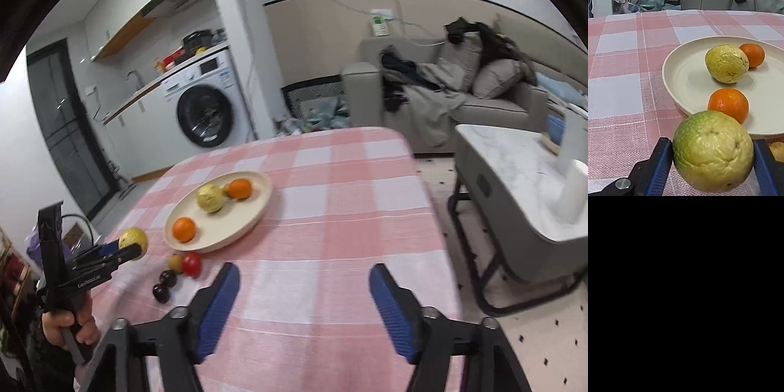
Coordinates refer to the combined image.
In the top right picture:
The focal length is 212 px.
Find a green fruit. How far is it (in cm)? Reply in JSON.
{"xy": [712, 151], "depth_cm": 9.9}
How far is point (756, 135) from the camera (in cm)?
17.4
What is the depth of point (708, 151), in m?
0.10
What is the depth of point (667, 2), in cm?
164.7
